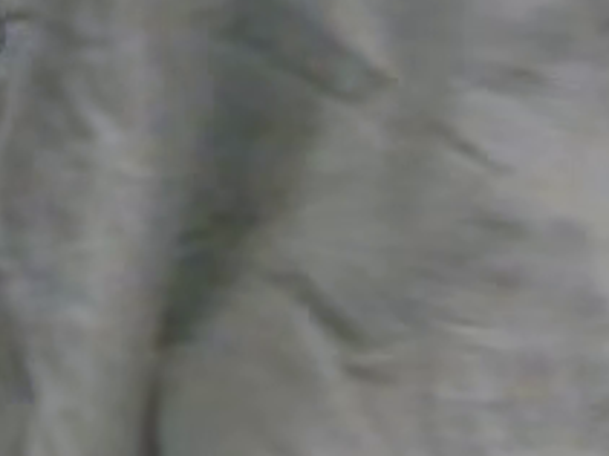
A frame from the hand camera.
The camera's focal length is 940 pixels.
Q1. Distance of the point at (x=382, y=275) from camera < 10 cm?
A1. No.

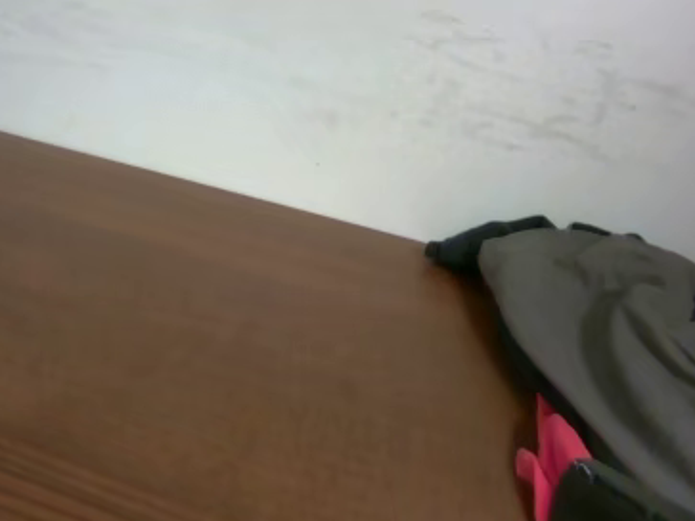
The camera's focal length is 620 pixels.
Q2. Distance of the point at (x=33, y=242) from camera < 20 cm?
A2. No.

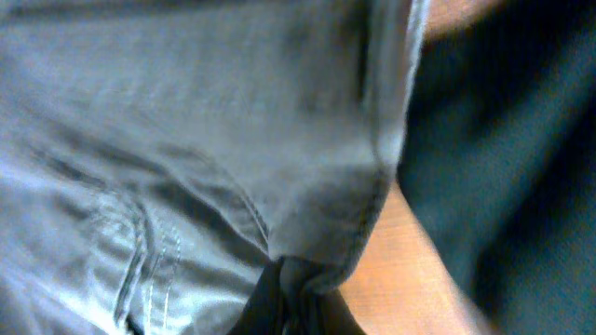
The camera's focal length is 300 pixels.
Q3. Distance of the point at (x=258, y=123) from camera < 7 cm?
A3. No.

